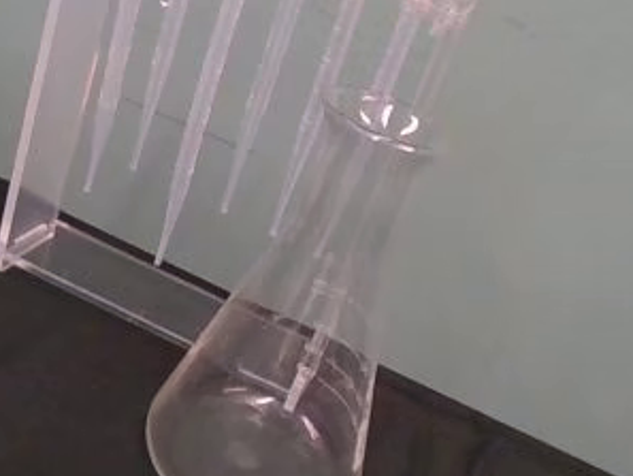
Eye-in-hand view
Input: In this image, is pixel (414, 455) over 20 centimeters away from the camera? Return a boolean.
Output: True
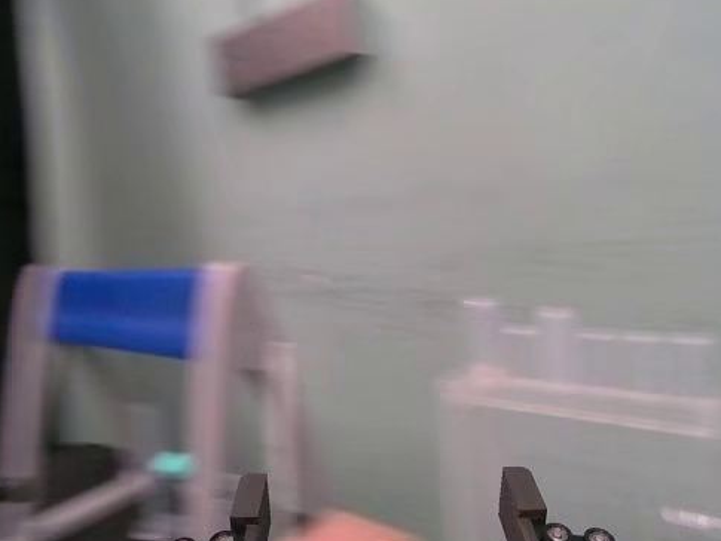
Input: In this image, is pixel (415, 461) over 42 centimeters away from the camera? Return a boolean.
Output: True
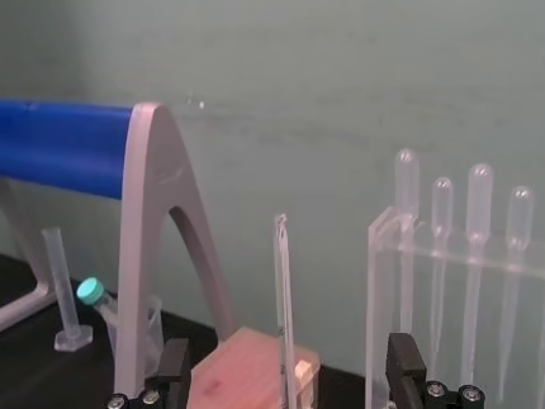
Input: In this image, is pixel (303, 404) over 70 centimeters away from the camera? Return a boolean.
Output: False
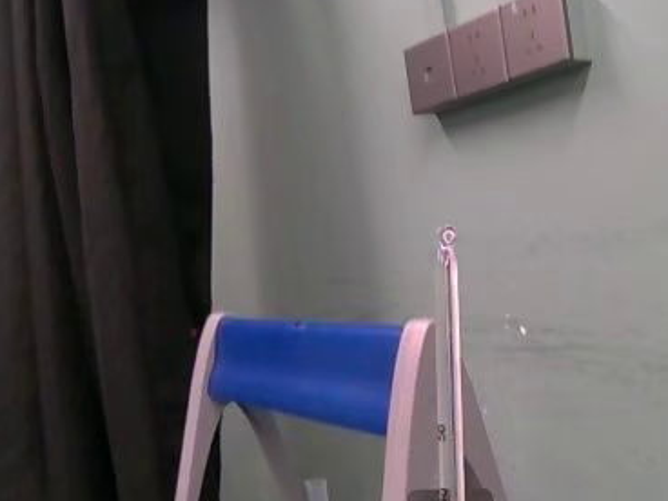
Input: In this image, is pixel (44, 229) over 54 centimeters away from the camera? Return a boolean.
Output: True
